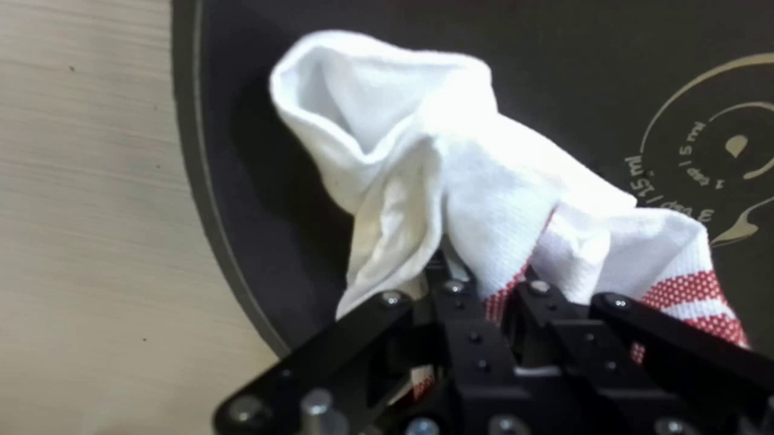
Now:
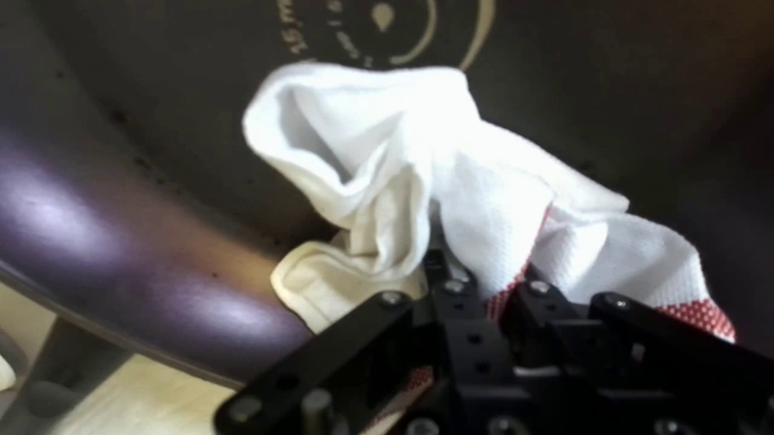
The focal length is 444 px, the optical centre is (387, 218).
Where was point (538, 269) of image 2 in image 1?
moved
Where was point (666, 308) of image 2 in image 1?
moved
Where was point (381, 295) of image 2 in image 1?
on the gripper
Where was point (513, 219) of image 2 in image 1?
moved
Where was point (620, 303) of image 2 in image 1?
on the gripper
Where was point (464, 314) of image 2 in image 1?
on the gripper
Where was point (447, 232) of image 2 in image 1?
moved
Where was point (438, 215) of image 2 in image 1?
moved
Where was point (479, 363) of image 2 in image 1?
on the gripper
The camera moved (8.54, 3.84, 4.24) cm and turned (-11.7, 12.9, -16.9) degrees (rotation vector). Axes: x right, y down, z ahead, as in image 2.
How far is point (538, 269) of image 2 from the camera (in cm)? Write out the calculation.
Same point in image 1: it moved, so can't triangulate
Depth ≈ 15.0 cm
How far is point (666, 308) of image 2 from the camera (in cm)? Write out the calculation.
Same point in image 1: it moved, so can't triangulate
Depth ≈ 14.1 cm
